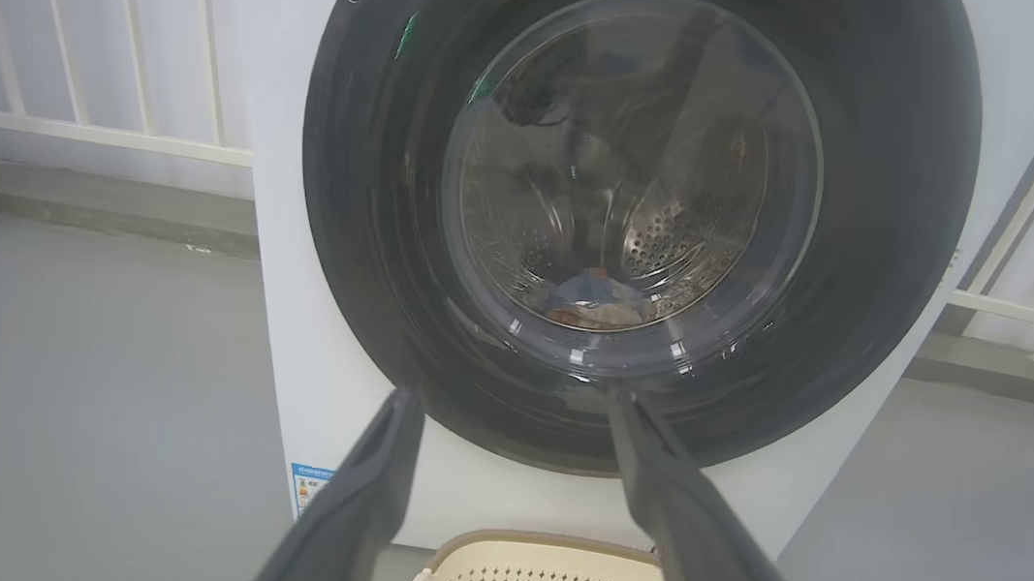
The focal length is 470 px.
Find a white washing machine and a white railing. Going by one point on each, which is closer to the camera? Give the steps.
White washing machine: pixel (634, 178), depth ≈ 36.9 cm
White railing: pixel (1018, 309), depth ≈ 142.4 cm
Compare the depths: 36.9 < 142.4
Closer: white washing machine
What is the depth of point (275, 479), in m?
0.663
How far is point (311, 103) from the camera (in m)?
0.319
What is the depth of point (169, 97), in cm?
110.3
